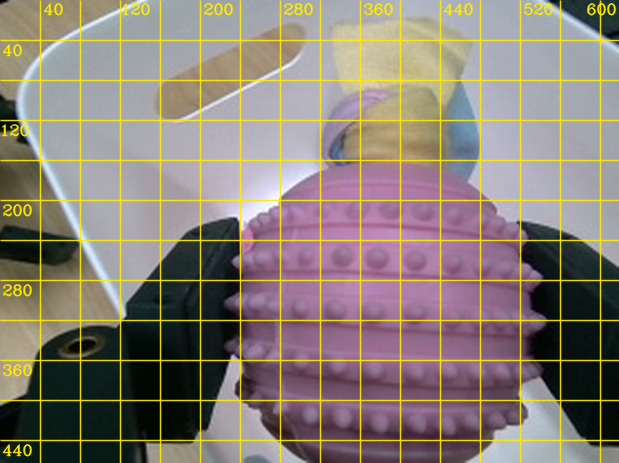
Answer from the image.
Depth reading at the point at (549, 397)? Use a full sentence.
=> The point at (549, 397) appears at a camera distance of 9.4 inches.
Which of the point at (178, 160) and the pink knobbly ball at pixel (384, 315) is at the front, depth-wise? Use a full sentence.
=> Of the point at (178, 160) and the pink knobbly ball at pixel (384, 315), the lower depth value goes to the pink knobbly ball at pixel (384, 315).
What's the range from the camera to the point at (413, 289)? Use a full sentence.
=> The depth of the point at (413, 289) is 2.6 inches.
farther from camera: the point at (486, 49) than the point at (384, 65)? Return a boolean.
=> true
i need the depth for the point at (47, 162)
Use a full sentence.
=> The photo places the point at (47, 162) at a depth of 5.9 inches.
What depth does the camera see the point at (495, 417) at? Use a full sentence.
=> The point at (495, 417) is at a depth of 2.7 inches.
